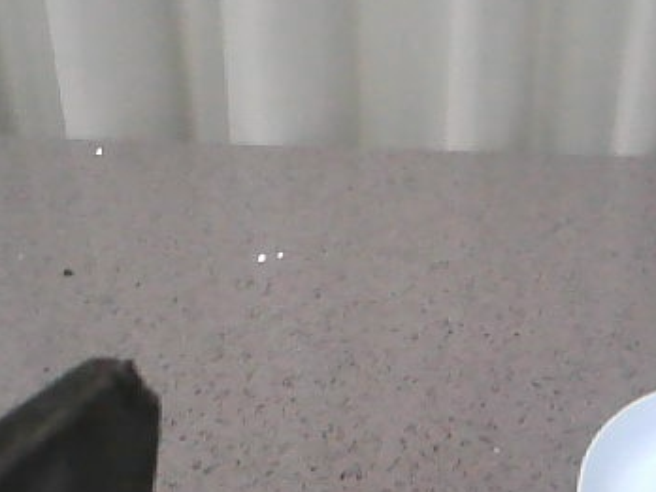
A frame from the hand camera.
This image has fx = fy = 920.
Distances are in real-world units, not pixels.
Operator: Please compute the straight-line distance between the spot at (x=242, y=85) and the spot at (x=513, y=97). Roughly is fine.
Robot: 21 cm
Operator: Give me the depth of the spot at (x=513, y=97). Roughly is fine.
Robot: 71 cm
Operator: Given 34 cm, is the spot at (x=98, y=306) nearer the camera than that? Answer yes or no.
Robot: no
